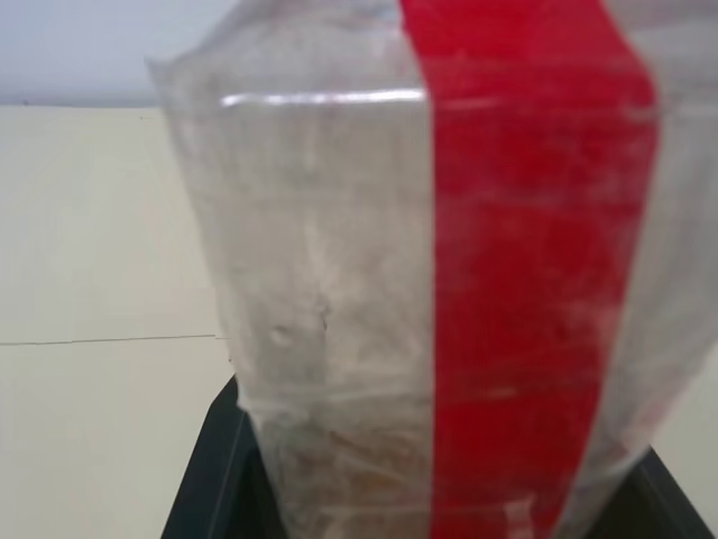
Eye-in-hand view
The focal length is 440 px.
From the camera's point of view, is point (666,511) more than 0.04 metres away?
(A) Yes
(B) No
(A)
which is deeper point (269,506) or point (22,353)
(A) point (22,353)
(B) point (269,506)
(A)
What's the depth to point (239,446)?
(A) 0.063 metres
(B) 0.037 metres
(C) 0.107 metres
(A)
Please give distance of point (269,506) from point (668,510).
(A) 0.036 metres
(B) 0.023 metres
(C) 0.057 metres
(C)
what depth is point (668,510) at
(A) 0.061 metres
(B) 0.124 metres
(A)
